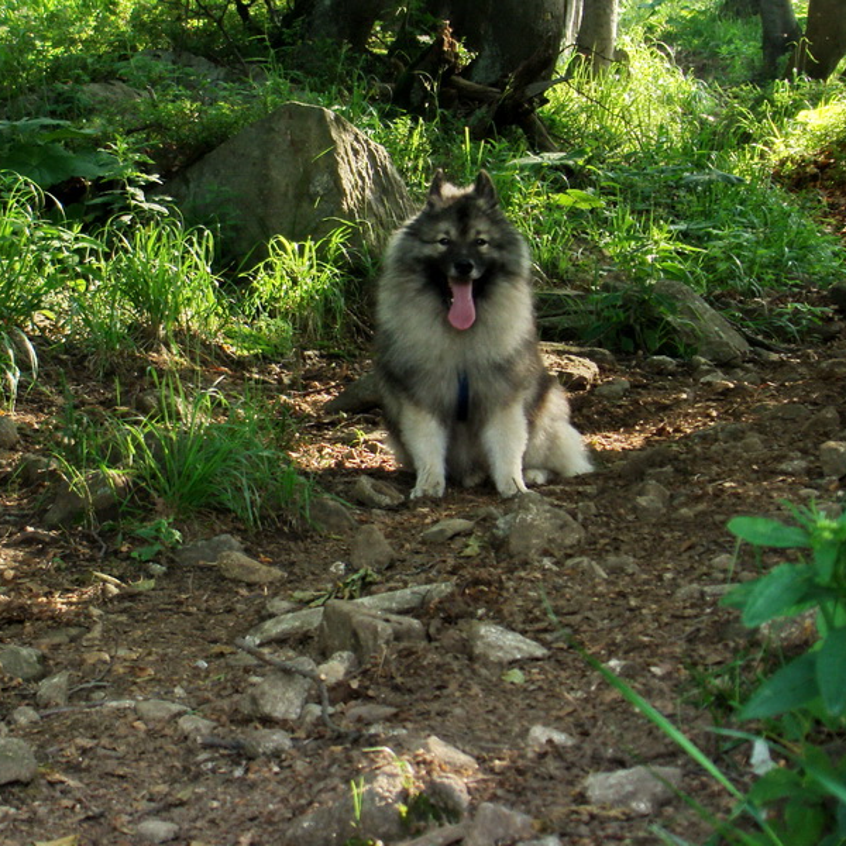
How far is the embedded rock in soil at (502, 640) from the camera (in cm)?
288.5
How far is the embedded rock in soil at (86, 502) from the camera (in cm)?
394.7
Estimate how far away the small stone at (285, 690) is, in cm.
279.3
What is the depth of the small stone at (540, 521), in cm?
357.8
